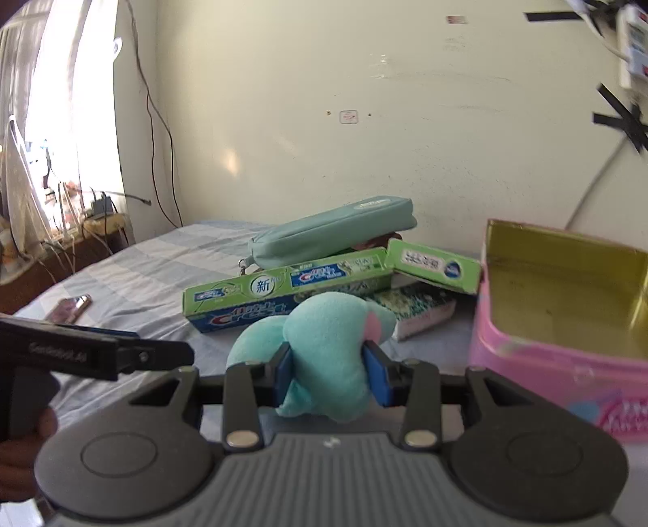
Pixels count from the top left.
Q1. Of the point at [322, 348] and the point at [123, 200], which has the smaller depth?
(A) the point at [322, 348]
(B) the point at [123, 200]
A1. (A)

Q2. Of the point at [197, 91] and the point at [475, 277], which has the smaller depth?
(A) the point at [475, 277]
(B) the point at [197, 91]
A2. (A)

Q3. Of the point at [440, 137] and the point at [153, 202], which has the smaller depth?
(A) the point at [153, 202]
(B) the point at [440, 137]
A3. (B)

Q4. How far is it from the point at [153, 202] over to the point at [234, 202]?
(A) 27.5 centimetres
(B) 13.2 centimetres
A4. (A)

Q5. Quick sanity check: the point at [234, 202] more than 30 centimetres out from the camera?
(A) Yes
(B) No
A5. (A)

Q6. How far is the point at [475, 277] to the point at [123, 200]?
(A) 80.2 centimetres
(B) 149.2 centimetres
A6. (A)

